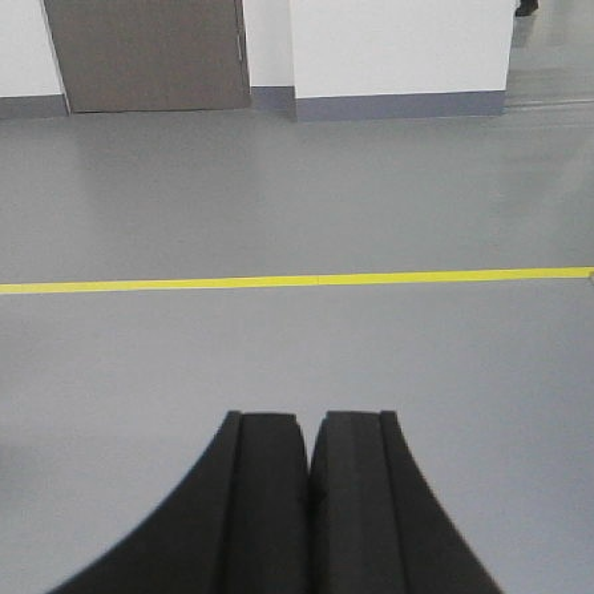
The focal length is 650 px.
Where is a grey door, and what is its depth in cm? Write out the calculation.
Position in the image: (148, 53)
Opposite edges: (56, 56), (246, 56)
Size in the image = 246 - 56 = 190 px
Real size ≈ 92.4 cm
Distance = focal length * real size / size in the image = 650 * 92.4 / 190 = 316.1 cm
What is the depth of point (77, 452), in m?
1.344
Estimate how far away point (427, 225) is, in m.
2.117
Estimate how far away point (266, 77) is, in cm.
321.6
